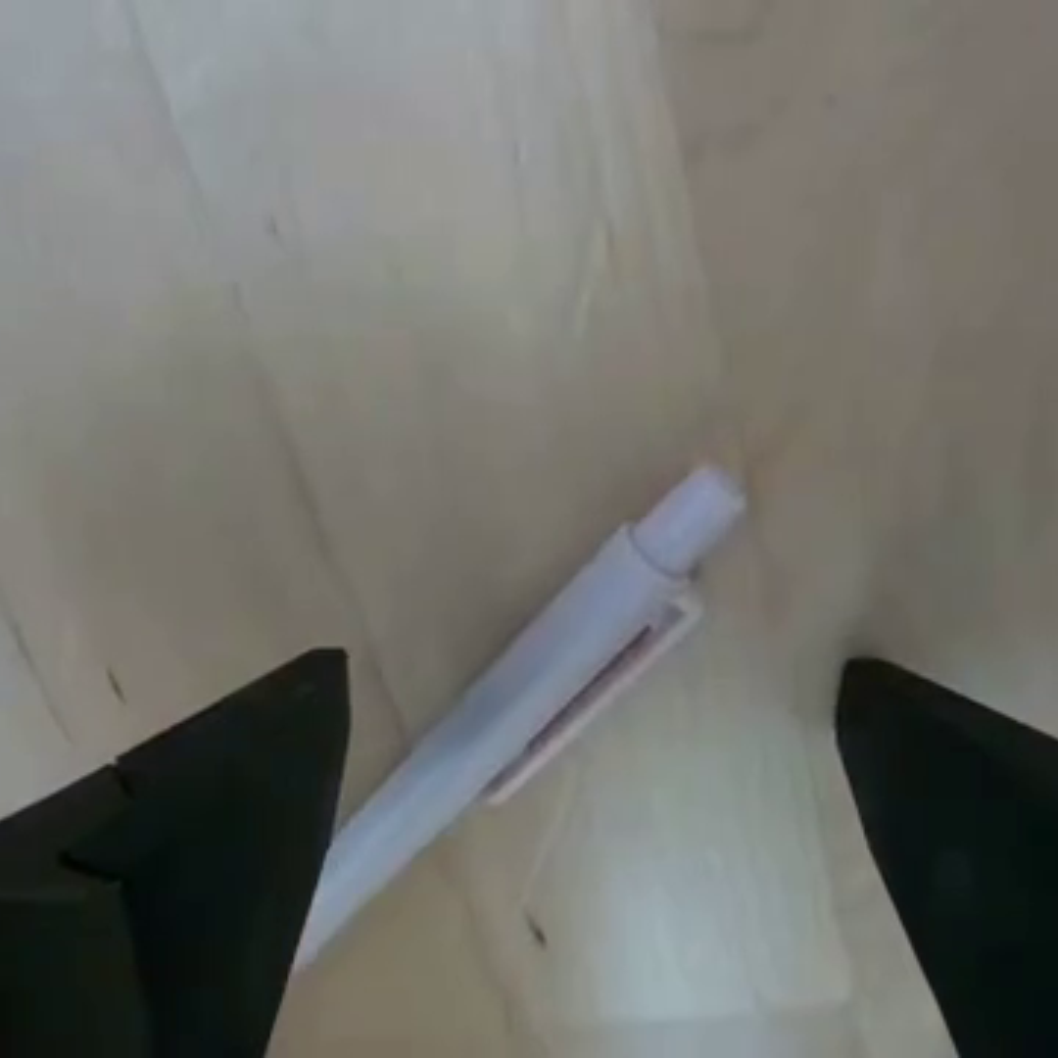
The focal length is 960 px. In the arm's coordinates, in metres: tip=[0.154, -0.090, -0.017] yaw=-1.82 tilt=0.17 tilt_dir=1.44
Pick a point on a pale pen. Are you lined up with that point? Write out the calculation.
Pale pen: pixel (565, 692)
Spot straight below the gripper: (602, 704)
Offset right in the picture ≈ -0.004 m
Offset up in the picture ≈ 0.003 m
Picture right, in the arm's axes = (cos(yaw), sin(yaw)) = (cos(-1.82), sin(-1.82)) = (-0.247, -0.969)
Picture up, in the arm's axes = (-sin(yaw), cos(yaw)) = (0.969, -0.247)
Move = offset right × picture right + offset up × picture up = -0.004 × (-0.247, -0.969) + 0.003 × (0.969, -0.247) = (0.004, 0.003) m
Target = tip + move = (0.154, -0.090) + (0.004, 0.003) = (0.158, -0.087) m
Distance to move = √(0.004² + 0.003²) = 0.005 m
Lined up (within 0.02 m)? 0.005 < 0.02, so yes
